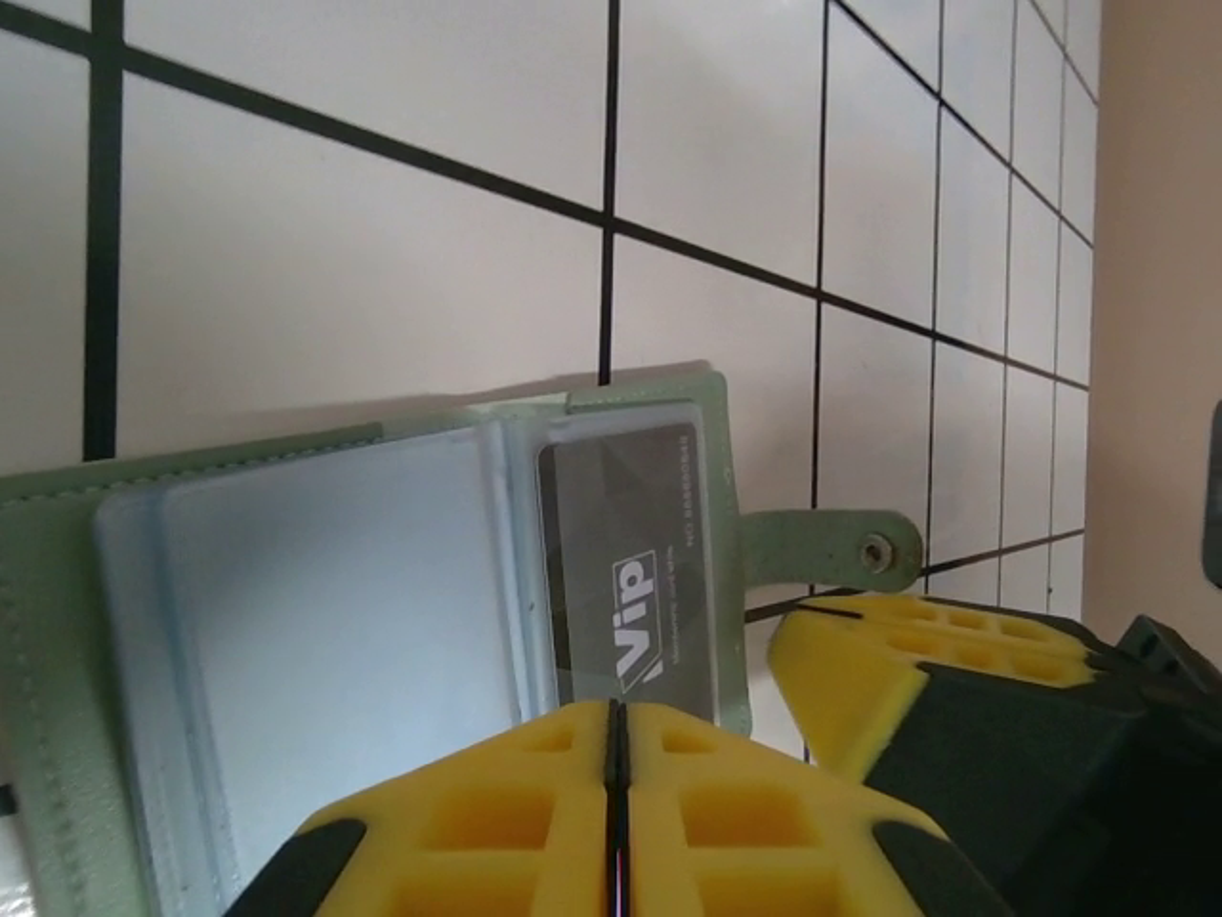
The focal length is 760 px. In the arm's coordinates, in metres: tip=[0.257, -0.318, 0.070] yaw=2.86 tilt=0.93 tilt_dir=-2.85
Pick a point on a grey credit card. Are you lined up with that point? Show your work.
Grey credit card: at (621, 507)
Where the gripper would land if lowered vertically: (384, 661)
Gap right in the picture ≈ 0.061 m
Gap up in the picture ≈ 0.023 m
Picture right, in the arm's axes = (cos(yaw), sin(yaw)) = (cos(2.86), sin(2.86)) = (-0.961, 0.278)
Picture up, in the arm's axes = (-sin(yaw), cos(yaw)) = (-0.278, -0.961)
Move = gap right × picture right + gap up × picture up = 0.061 × (-0.961, 0.278) + 0.023 × (-0.278, -0.961) = (-0.065, -0.005) m
Goal = tip + move = (0.257, -0.318) + (-0.065, -0.005) = (0.192, -0.323) m
Length of the move = √((-0.065)² + (-0.005)²) = 0.065 m
Lined up (within 0.02 m)? 0.065 ≥ 0.02, so no
